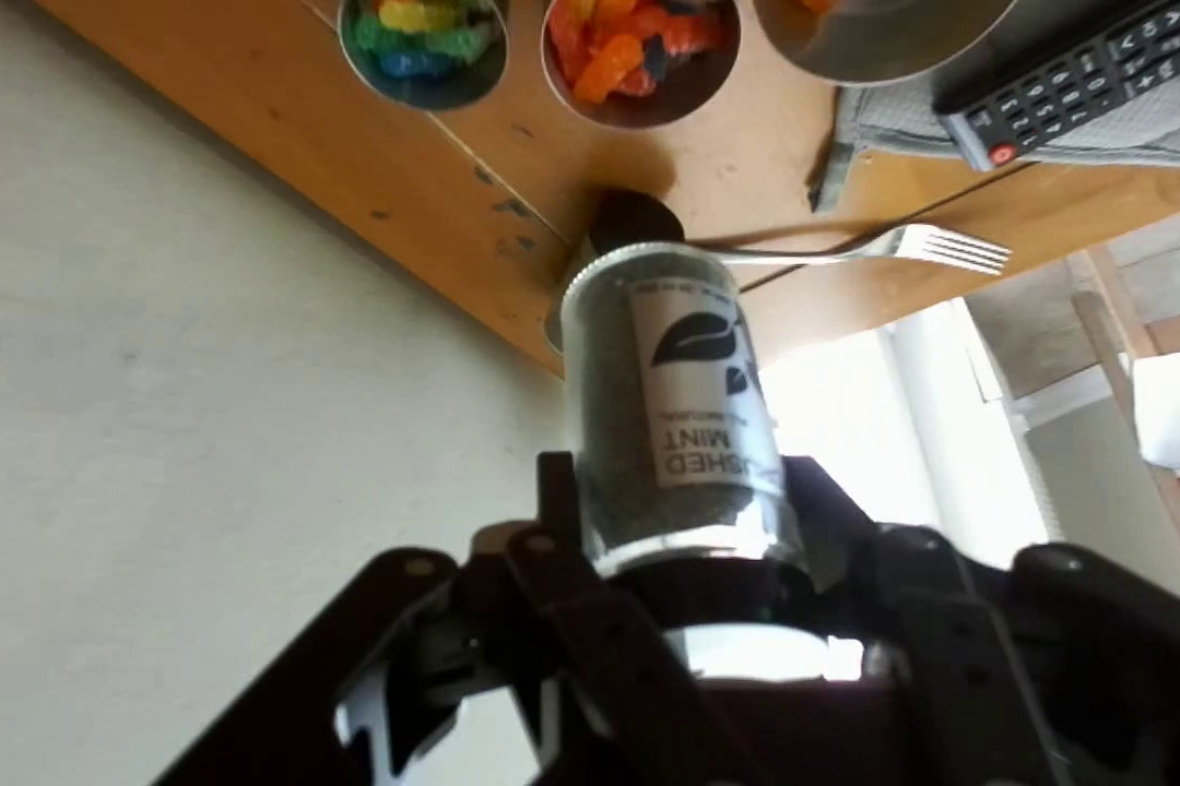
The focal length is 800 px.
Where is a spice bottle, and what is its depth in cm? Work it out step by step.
Position in the image: (677, 382)
Endpoints: (570, 419), (763, 396)
Apparent span = sqrt((763 - 570)^2 + (419 - 396)^2) = 194 px
Actual span ≈ 3.7 cm
Distance = focal length * actual span / apparent span = 800 * 3.7 / 194 = 15.3 cm
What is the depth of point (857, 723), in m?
0.09
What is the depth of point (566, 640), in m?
0.09
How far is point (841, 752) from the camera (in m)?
0.09
